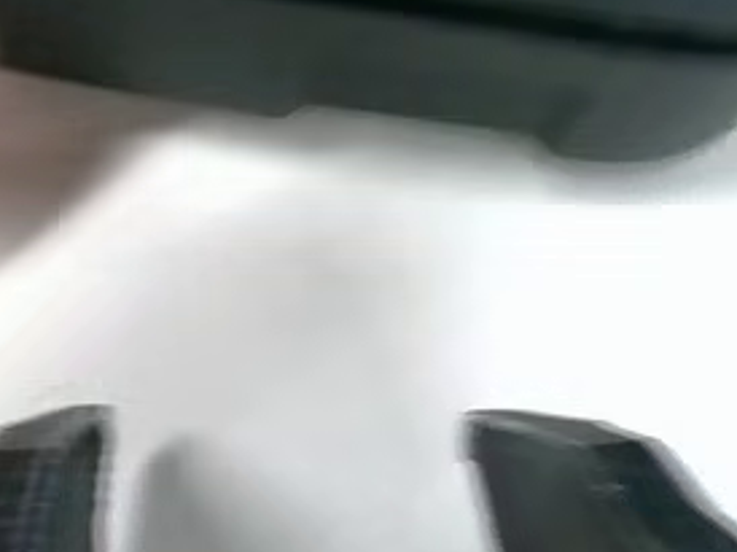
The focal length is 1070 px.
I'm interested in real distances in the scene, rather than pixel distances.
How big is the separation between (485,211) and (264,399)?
1.62 inches

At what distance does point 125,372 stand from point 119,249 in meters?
0.018

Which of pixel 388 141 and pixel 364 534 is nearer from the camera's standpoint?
pixel 364 534

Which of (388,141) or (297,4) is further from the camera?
(388,141)

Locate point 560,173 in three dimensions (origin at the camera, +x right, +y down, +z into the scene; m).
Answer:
(0.026, -0.013, 0.152)

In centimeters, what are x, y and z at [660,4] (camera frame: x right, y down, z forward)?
(3.1, -2.9, 12.5)

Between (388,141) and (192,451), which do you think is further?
(388,141)

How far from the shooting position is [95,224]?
0.136m

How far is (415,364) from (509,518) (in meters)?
0.036

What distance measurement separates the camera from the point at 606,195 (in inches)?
5.87

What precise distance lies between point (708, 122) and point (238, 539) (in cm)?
7.9

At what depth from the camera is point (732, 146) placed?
0.157m

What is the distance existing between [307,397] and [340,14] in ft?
0.143

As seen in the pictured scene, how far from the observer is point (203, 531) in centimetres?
11.5

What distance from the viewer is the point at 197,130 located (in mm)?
146

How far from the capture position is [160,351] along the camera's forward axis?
128mm

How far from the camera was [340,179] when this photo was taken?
14.6 cm

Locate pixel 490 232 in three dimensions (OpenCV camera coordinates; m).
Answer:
(0.016, -0.005, 0.145)

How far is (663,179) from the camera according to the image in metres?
0.152

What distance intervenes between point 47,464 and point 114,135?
0.244ft

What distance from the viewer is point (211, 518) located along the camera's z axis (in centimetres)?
11.6
